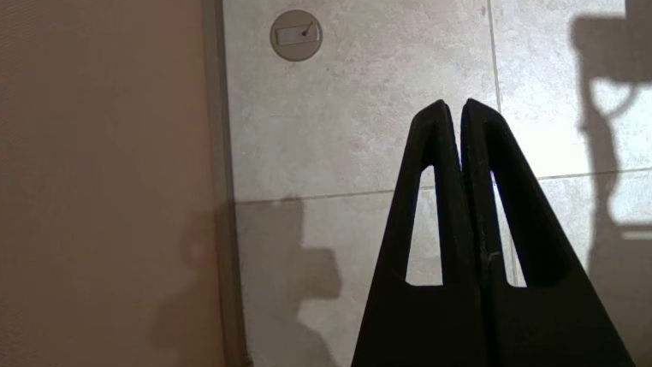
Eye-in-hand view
<question>What depth would a depth sensor at the camera report for the point at (x=330, y=309)? Use a full sentence.</question>
<answer>Judging by eye, the point at (x=330, y=309) is 24.7 inches from the camera.</answer>
<question>Depth estimate for the point at (x=64, y=62), please. Tell me briefly.</question>
<answer>The depth of the point at (x=64, y=62) is 14.3 inches.</answer>
<question>closer to camera: the point at (x=420, y=75) or the point at (x=137, y=287)? Use a full sentence.</question>
<answer>Weighing the point at (x=420, y=75) against the point at (x=137, y=287) for camera distance, the nearer is the point at (x=137, y=287).</answer>
<question>I'd like the distance from the camera to the point at (x=394, y=16). Use a full sentence.</question>
<answer>From the viewpoint of this photo, the point at (x=394, y=16) is 24.8 inches away.</answer>
<question>How far back from the lens is the point at (x=596, y=121)? Tell me briefly.</question>
<answer>The scene depth at the point at (x=596, y=121) is 23.6 inches.</answer>
<question>How far is the point at (x=263, y=332) from where the picture was taken? Use a full sentence.</question>
<answer>Relative to the camera, the point at (x=263, y=332) sits at a depth of 24.9 inches.</answer>
